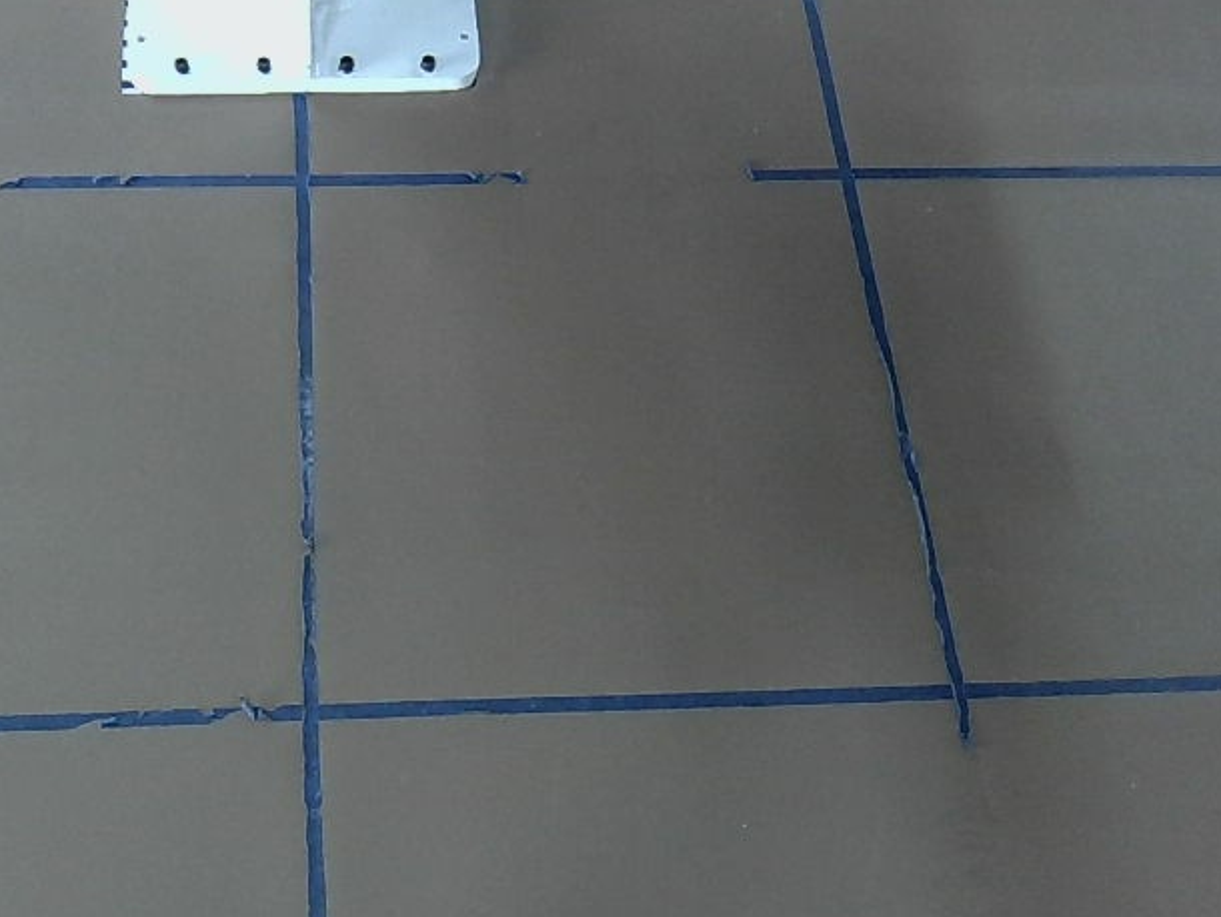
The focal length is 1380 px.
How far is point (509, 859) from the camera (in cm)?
80.6
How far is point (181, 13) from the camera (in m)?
1.033
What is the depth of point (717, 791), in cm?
82.7
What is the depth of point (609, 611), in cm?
86.9
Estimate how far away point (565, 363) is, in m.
0.944
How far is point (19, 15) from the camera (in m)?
1.050
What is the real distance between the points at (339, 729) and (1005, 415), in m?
0.504
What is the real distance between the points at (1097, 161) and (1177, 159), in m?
0.064
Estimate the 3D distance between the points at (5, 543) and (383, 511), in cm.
24.1
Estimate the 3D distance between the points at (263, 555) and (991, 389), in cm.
51.3
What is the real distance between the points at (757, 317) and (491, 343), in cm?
19.0
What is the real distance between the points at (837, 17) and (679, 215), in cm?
23.4
